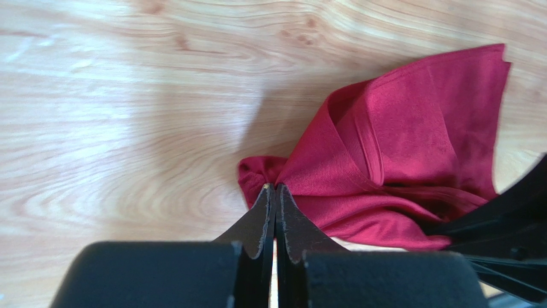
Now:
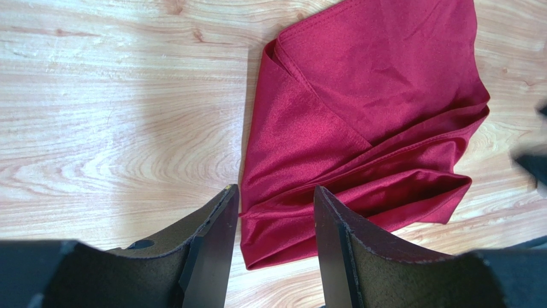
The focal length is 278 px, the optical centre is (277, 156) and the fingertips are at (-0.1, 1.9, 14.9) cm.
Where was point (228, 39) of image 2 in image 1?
[220, 47]
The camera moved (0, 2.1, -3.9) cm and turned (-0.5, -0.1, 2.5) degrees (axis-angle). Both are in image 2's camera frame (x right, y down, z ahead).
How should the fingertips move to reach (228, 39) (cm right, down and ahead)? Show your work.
Same point in image 1: (220, 47)
Lens distortion: small
Corrected for the turn = (220, 47) rotated by (0.5, 0.1, -2.5) degrees = (216, 47)
Disparity in x = 216 - 228 = -12 px
Pixels from centre = 216 - 277 = -61 px
Depth = (focal length * move right - pixels from centre * move ahead) / disparity = (278 * 0 - (-61) * (-3.9)) / (-12) = (0 - 237.9) / (-12) = -237.9 / (-12) = 19.8 cm
Right of the camera = (x - centre x) * depth / focal length = (228 - 277) * 19.8 / 278 = -3.5 cm
Down from the camera = (y - centre y) * depth / focal length = (39 - 156) * 19.8 / 278 = -8.3 cm
From the fingertips = (right, down, depth) - fingertips = (-3.5, -8.3, 19.8) - (-0.1, 1.9, 14.9) = (-3.4, -10.2, 4.9) cm
If I closed now, would that point be between the fingertips? no
